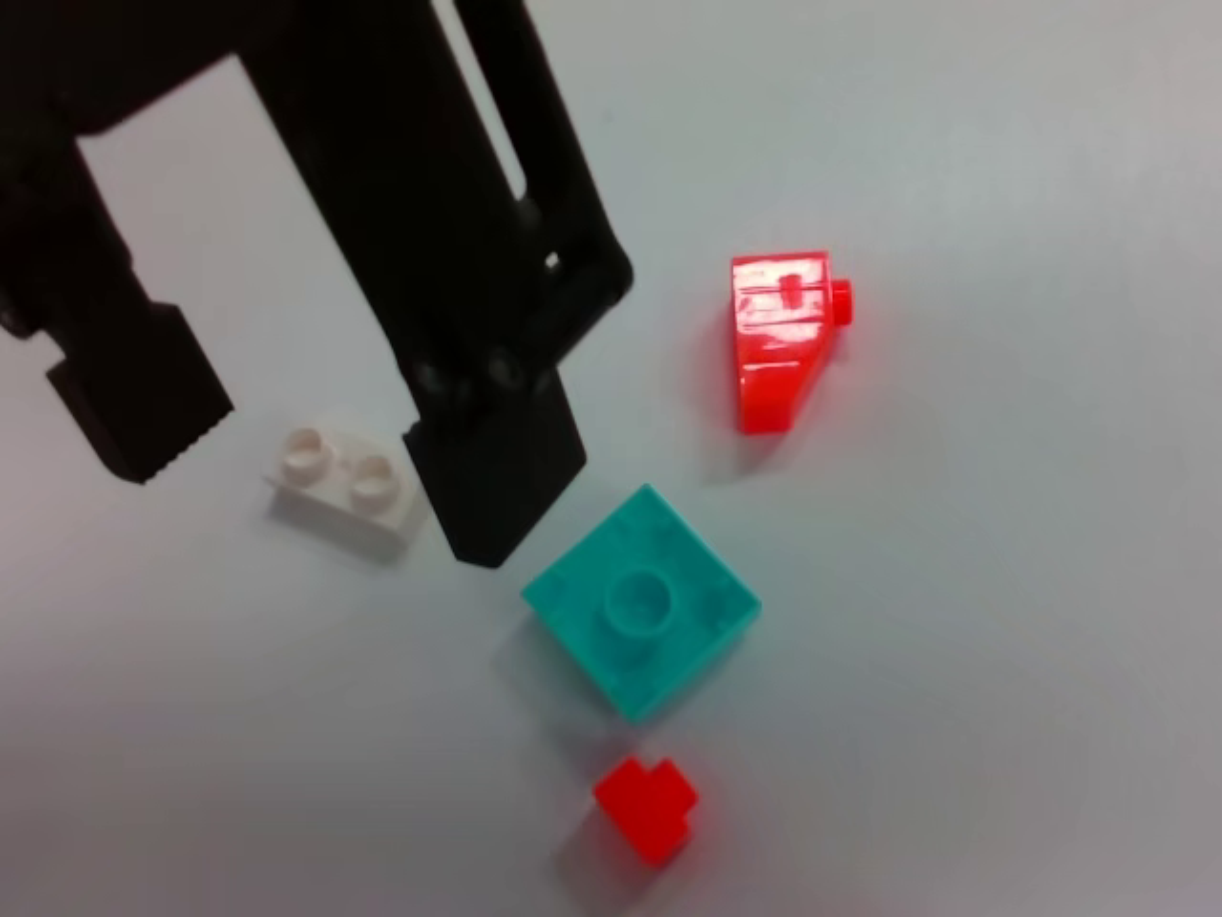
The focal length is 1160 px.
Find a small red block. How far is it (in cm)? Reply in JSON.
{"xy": [646, 803], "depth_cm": 19.5}
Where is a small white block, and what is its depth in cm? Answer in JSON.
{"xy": [350, 472], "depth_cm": 23.6}
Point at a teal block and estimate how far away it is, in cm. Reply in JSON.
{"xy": [642, 602], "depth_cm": 21.1}
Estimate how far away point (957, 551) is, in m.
0.218
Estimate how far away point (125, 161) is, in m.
0.274
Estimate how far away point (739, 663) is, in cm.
21.6
